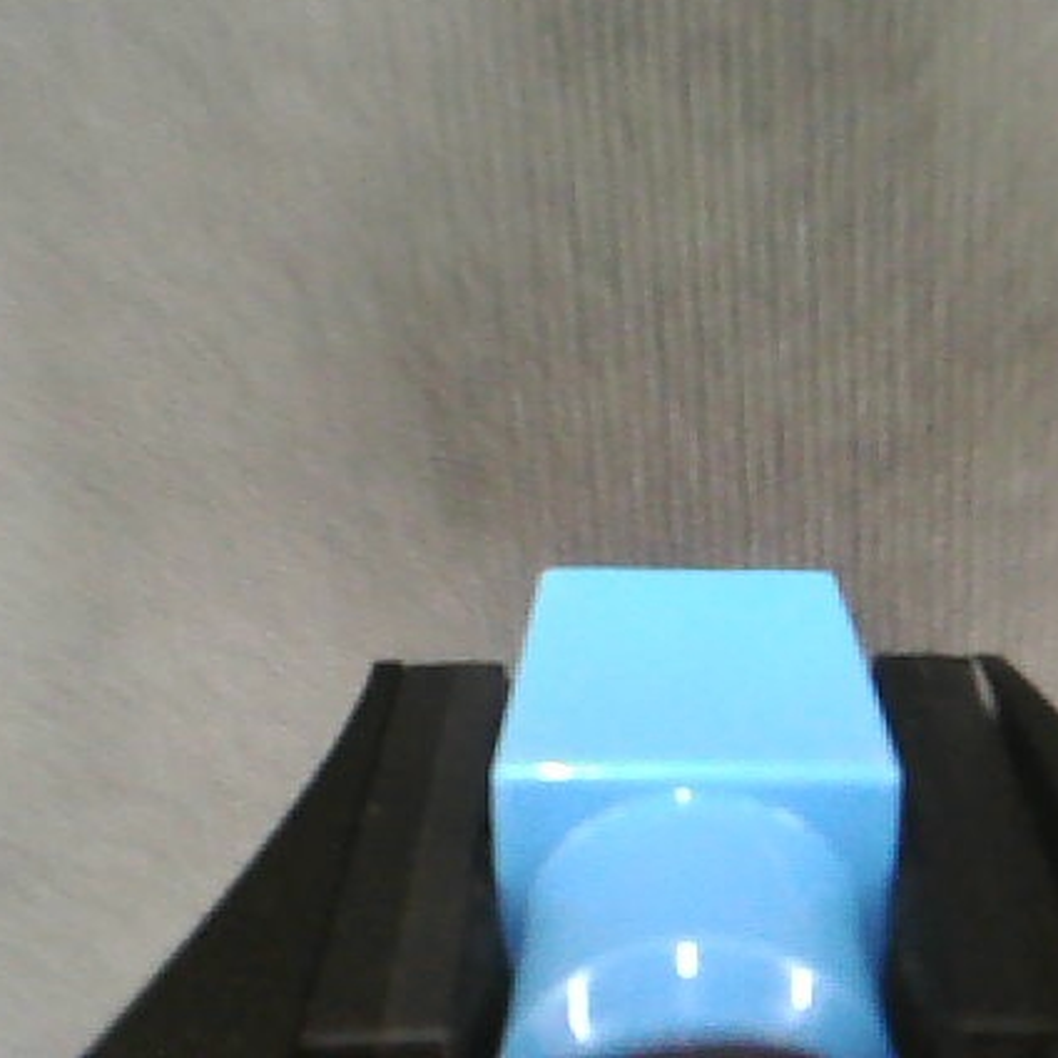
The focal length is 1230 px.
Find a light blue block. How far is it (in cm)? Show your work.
Position in the image: (698, 772)
Endpoints: (494, 814), (897, 814)
Size in pixels = 897 − 494 = 403 px
Physical size ≈ 2.8 cm
Depth = focal length × physical size / size in pixels = 1230 × 2.8 / 403 = 8.5 cm
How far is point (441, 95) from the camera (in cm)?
15.2
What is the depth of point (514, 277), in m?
0.157
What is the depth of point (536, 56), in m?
0.151
